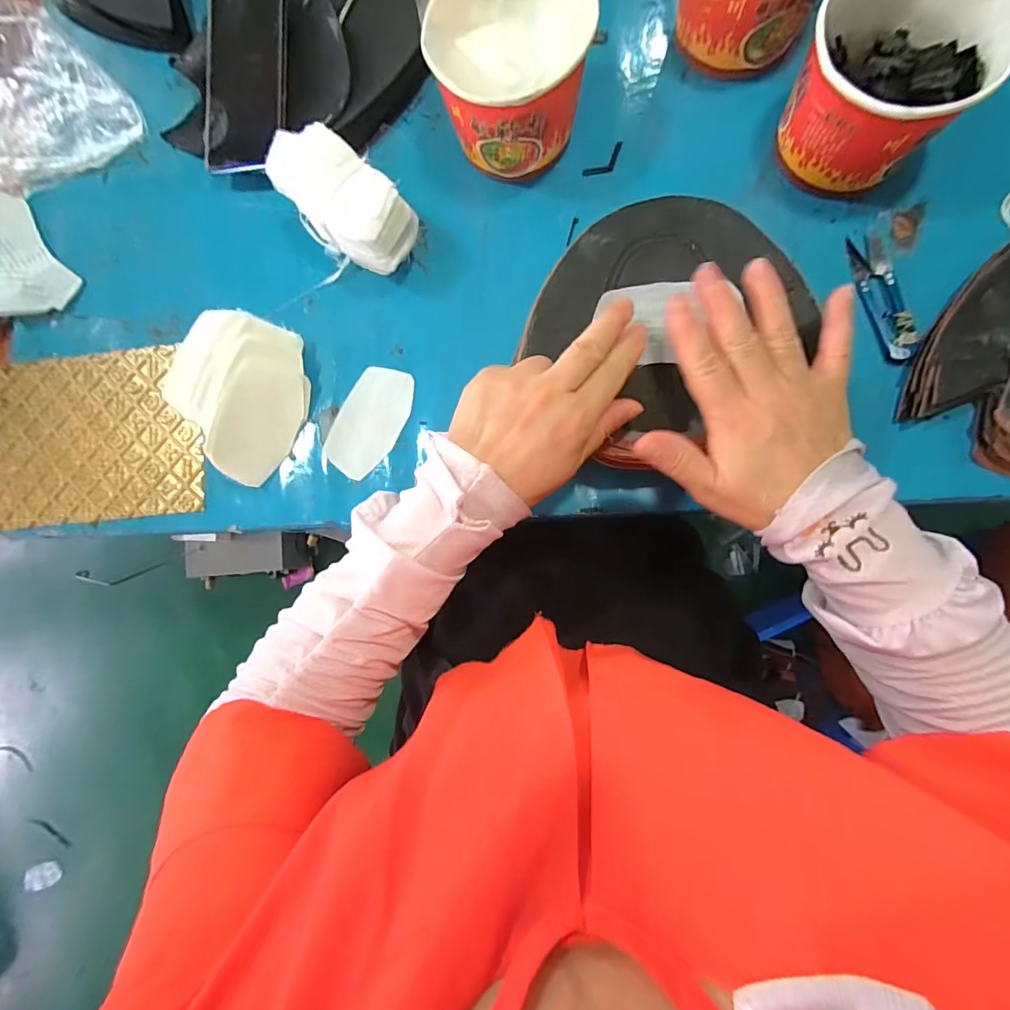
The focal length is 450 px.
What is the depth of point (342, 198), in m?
0.33
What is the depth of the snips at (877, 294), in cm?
35.1
